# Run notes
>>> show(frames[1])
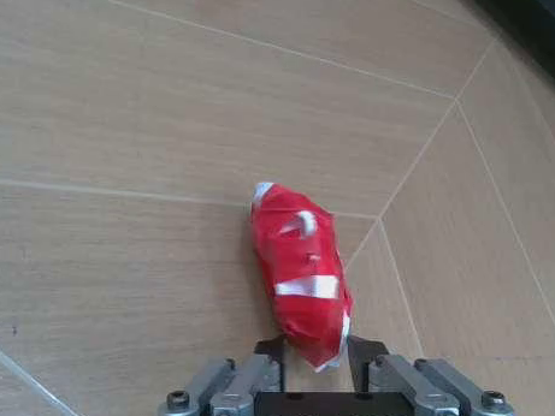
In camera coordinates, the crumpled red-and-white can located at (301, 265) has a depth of 20.7 cm.
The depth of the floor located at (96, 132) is 24.4 cm.
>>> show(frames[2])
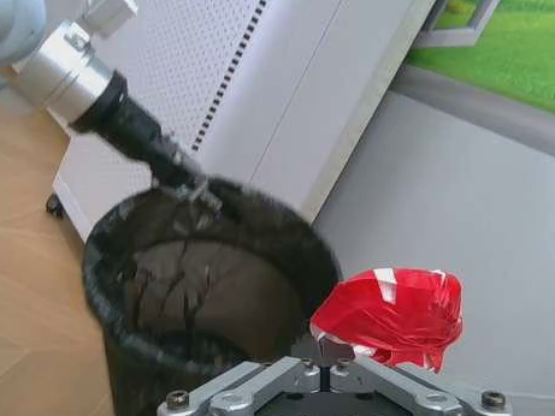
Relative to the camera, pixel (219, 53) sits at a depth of 78.3 cm.
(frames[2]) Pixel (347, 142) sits 95.8 cm from the camera.
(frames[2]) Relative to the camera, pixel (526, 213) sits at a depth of 102.1 cm.
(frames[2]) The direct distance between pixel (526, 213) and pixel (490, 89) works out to 32.2 cm.
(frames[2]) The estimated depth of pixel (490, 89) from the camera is 113.4 cm.
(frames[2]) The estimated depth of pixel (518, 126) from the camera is 107.2 cm.
